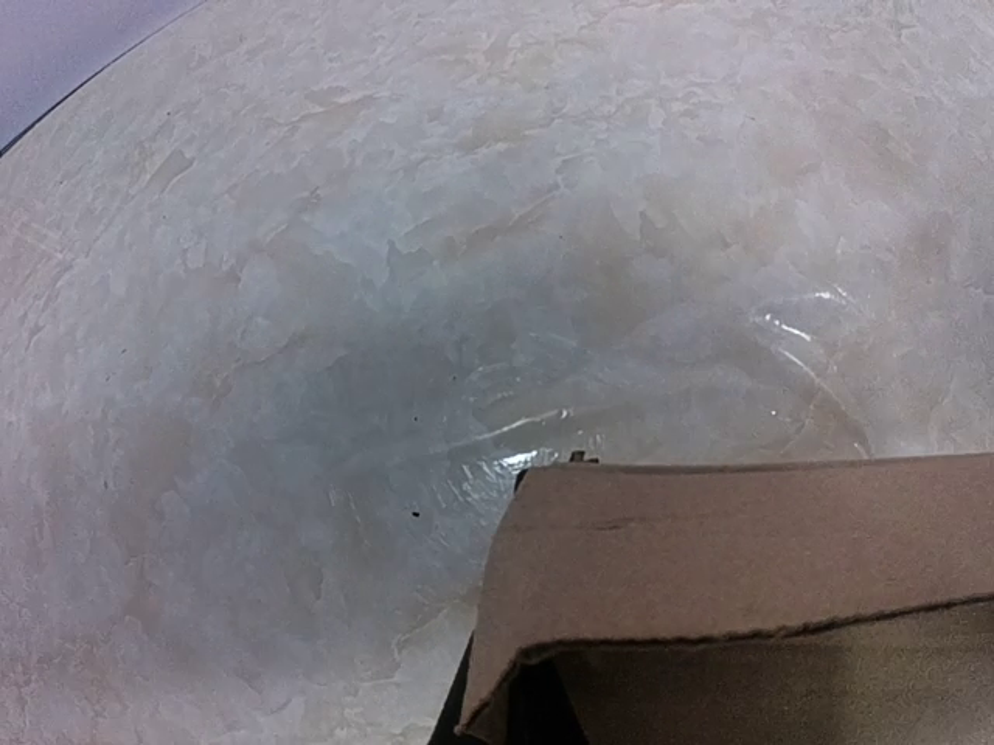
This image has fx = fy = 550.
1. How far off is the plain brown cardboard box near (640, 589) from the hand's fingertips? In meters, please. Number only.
0.04
